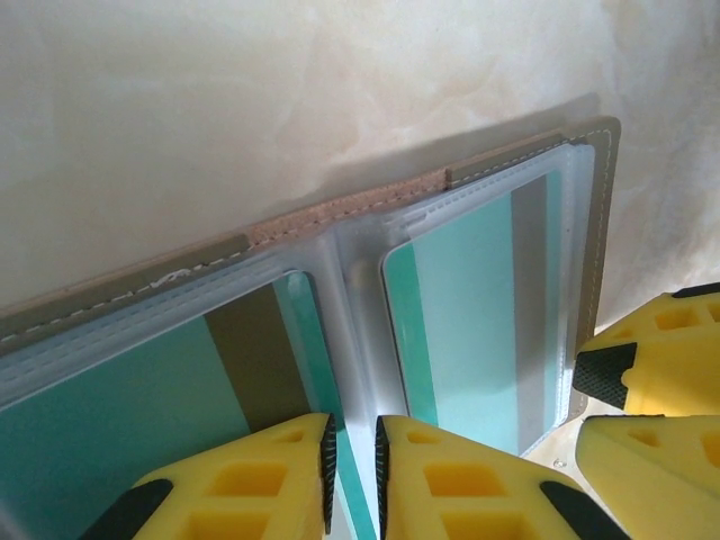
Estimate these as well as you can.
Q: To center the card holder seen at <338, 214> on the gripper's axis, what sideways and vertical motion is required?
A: Move 0.1 inches to the left and 1.7 inches up.
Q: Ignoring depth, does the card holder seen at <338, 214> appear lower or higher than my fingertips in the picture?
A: In the picture, the card holder seen at <338, 214> appears higher than the fingertips.
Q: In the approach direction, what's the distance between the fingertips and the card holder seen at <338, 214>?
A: Still 0.6 inches.
